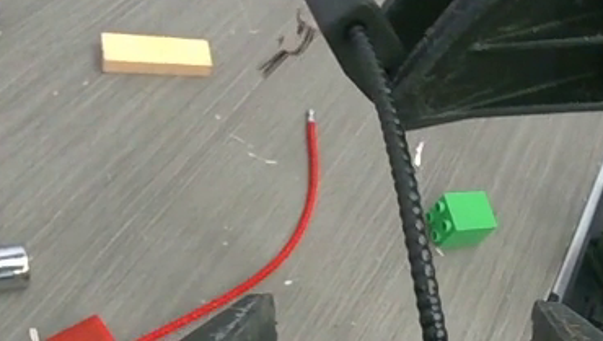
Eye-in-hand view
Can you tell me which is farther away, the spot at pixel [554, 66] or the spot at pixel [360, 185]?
spot at pixel [360, 185]
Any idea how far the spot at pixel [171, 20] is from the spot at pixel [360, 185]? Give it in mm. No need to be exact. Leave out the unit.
194
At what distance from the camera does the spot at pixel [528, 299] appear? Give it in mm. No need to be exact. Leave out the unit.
537
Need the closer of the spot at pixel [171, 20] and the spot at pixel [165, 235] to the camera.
spot at pixel [165, 235]
